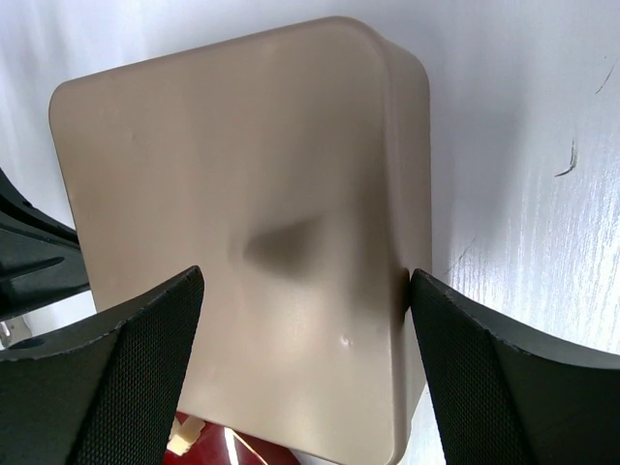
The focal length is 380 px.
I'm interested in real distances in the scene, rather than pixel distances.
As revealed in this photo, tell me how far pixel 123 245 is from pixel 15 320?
1.193 feet

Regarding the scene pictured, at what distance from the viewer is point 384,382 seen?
0.477 ft

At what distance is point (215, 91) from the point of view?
0.145 metres

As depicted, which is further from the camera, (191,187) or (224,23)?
(224,23)

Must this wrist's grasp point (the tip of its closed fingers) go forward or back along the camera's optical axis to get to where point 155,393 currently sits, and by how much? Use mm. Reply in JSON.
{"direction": "back", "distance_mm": 44}

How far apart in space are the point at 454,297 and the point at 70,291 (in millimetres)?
236

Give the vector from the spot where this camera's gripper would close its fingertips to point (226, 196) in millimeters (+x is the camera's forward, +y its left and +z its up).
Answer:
(7, 32, 33)

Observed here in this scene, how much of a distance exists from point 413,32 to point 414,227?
0.292 ft

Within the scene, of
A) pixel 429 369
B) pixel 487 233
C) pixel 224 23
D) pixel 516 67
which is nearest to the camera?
pixel 429 369

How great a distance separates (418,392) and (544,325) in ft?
0.219

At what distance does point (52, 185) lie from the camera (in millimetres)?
344

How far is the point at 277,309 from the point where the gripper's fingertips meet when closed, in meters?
0.021

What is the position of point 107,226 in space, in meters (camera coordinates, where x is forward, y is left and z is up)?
(0.198, 0.107, 0.003)

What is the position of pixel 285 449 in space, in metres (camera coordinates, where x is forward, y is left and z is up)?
(0.276, 0.019, -0.160)

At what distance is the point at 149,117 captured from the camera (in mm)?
164

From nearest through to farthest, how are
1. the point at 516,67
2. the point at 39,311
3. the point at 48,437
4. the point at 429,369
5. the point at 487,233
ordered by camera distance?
the point at 48,437 < the point at 429,369 < the point at 516,67 < the point at 487,233 < the point at 39,311

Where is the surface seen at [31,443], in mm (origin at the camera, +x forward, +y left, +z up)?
(63, 47, -35)

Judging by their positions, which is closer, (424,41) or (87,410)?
(87,410)

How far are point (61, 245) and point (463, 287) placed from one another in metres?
0.235

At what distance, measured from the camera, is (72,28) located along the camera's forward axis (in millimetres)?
276

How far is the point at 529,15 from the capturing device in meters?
0.147

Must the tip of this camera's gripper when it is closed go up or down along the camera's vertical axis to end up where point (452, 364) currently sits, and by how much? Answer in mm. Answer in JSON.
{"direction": "down", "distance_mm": 19}

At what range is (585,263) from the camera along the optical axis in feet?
0.526

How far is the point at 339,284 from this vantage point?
144mm

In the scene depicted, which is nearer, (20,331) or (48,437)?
(48,437)

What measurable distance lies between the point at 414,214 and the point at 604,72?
0.287 ft

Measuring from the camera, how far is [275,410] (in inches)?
6.95
